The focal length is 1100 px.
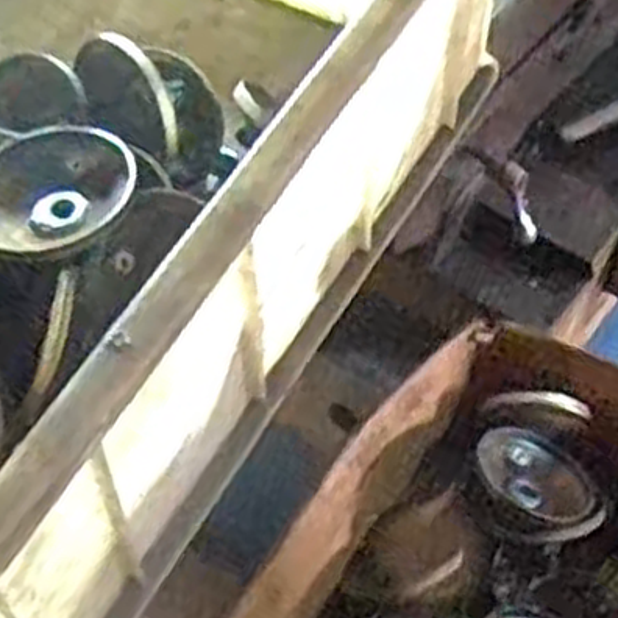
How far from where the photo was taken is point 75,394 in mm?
365

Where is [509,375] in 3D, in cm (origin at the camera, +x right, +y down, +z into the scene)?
(13.1, 4.3, 71.4)

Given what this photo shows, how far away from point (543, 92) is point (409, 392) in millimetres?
332

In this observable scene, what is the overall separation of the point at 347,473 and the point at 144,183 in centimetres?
21.1

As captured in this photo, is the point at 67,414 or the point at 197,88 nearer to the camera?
the point at 67,414

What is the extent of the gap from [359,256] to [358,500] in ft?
0.52

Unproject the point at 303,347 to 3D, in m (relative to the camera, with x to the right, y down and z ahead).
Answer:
(-0.002, 0.020, 0.570)

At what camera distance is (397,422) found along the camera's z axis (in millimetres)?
683

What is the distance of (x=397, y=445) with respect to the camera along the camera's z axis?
2.279 ft

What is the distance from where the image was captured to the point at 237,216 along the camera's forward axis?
1.358 feet

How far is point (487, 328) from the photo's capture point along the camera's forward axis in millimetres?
706

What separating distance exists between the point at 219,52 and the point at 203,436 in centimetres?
32.0

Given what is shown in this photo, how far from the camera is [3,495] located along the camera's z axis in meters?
0.34

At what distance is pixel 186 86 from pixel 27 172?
0.12 meters

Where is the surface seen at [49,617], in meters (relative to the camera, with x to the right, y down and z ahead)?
(-0.101, 0.121, 0.432)

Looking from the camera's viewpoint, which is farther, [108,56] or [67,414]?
[108,56]

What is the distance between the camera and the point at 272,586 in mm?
618

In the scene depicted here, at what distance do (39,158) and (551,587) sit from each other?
1.249ft

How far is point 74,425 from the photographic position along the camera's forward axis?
0.36 m

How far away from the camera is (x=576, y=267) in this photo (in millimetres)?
850
